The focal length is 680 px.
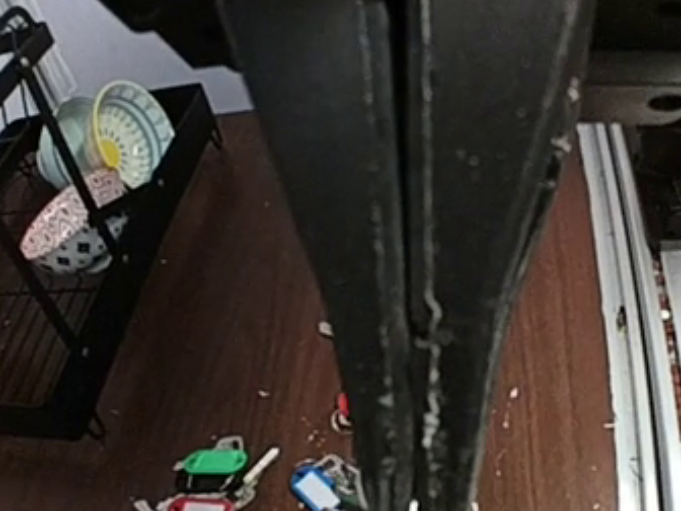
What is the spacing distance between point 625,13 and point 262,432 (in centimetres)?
41.5

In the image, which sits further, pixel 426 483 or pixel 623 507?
pixel 623 507

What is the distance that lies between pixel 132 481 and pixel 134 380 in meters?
0.095

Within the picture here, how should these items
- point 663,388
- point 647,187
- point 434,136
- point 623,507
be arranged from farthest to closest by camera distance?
point 647,187 > point 663,388 > point 623,507 > point 434,136

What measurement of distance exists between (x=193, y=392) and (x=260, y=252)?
0.491 feet

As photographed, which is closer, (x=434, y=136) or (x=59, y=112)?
(x=434, y=136)

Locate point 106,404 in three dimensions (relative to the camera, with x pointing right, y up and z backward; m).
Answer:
(-0.187, -0.119, -0.516)

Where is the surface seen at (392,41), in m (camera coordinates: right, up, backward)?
(0.006, 0.027, -0.084)

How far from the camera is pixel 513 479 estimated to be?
1.308 feet

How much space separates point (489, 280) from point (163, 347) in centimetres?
50.2

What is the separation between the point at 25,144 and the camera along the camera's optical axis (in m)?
0.772

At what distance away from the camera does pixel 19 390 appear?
52.7 cm

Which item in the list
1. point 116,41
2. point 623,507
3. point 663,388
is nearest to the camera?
point 623,507

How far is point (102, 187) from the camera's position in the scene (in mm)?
606

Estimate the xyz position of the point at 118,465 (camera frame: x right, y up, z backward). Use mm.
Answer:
(-164, -155, -471)

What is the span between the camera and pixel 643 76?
110mm

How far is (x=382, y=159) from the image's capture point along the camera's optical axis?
7.9cm

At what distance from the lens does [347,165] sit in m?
0.079

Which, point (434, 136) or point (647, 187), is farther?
point (647, 187)

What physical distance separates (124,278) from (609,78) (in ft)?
1.618

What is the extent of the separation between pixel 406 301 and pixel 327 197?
0.62 inches

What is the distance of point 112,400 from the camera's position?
51.6 centimetres

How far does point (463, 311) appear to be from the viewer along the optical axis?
0.078 m
